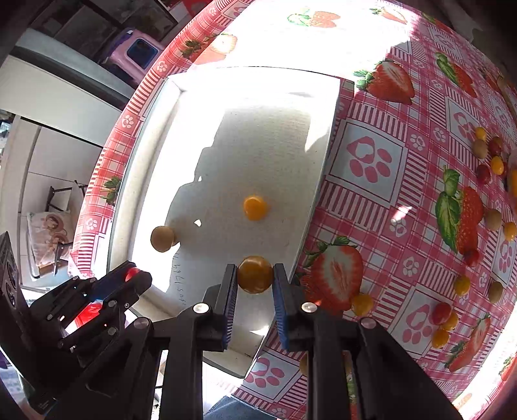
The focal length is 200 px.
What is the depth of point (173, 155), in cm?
21.6
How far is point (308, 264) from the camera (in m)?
0.169
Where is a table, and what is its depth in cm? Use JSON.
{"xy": [404, 226], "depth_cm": 14.4}
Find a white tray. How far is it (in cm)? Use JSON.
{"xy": [155, 136], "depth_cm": 21.8}
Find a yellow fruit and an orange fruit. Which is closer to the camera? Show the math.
Yellow fruit: at (255, 207), depth ≈ 16.7 cm
Orange fruit: at (255, 274), depth ≈ 11.2 cm
Depths: 11.2 < 16.7
Closer: orange fruit
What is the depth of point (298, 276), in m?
0.171
